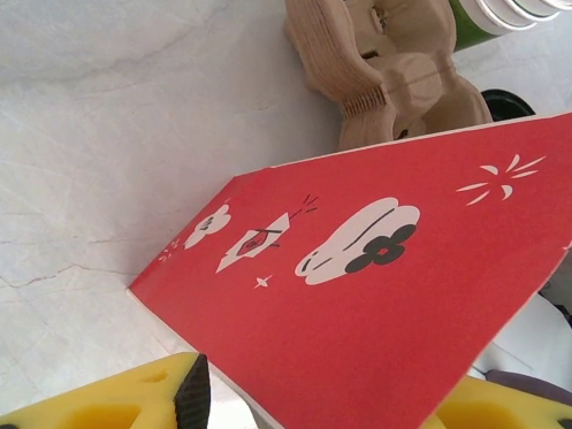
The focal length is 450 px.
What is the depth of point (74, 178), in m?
0.284
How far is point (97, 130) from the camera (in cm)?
29.3
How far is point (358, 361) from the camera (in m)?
0.080
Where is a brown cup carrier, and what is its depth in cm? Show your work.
Position in the image: (371, 28)
Opposite edges: (304, 65), (452, 12)
Span in pixels = sqrt((452 - 304)^2 + (65 - 12)^2) = 157 px
Physical span: about 11.1 cm
Distance from the camera = focal length * physical span / span in pixels = 450 * 11.1 / 157 = 31.8 cm
